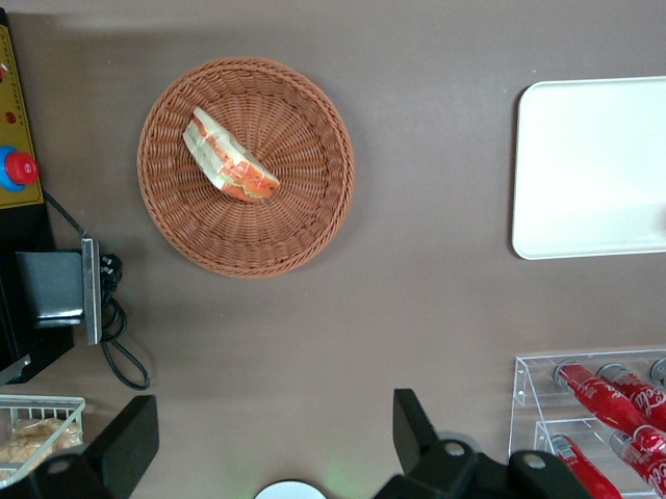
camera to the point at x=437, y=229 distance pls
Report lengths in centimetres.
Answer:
Approximately 63.1 cm.
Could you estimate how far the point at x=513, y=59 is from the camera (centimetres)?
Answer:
Approximately 58.1 cm.
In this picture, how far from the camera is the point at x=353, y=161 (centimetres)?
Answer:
Approximately 55.4 cm.
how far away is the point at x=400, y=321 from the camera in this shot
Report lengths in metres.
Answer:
Approximately 0.661 m.
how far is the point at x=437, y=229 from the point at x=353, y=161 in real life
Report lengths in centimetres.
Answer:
Approximately 17.8 cm.
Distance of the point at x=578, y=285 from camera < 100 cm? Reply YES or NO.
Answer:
YES.
